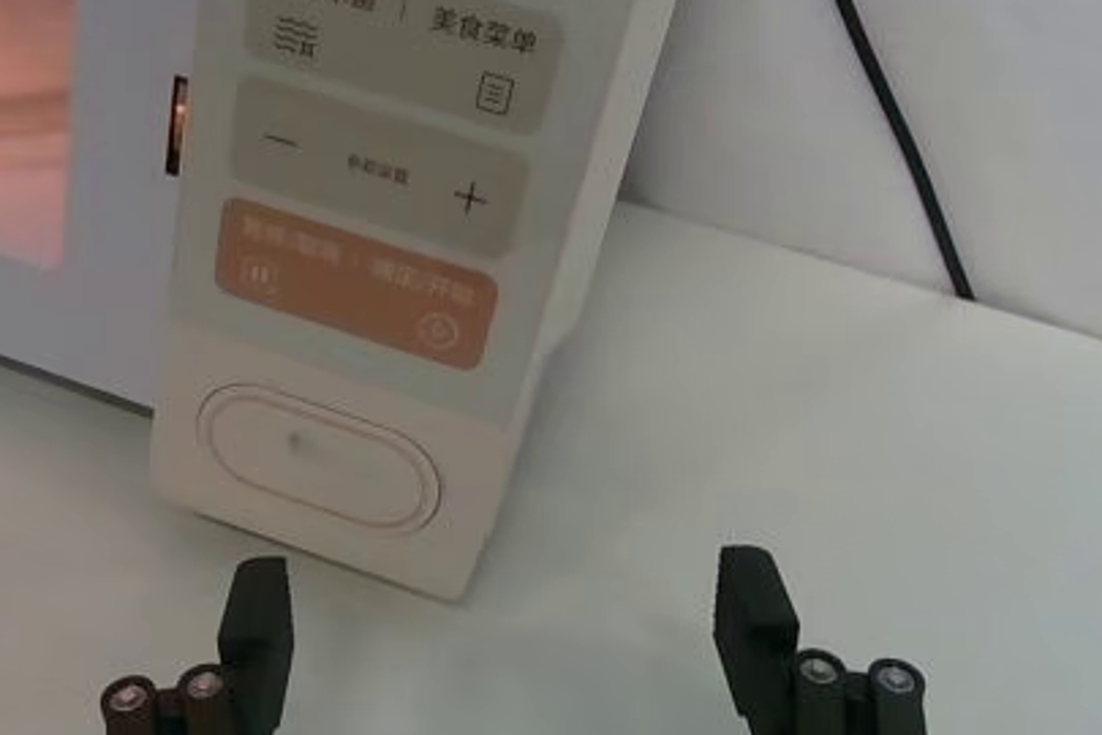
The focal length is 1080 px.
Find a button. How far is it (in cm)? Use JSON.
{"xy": [322, 464], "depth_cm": 24.1}
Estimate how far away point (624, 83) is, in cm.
20.7
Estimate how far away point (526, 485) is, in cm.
31.3
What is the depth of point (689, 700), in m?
0.253
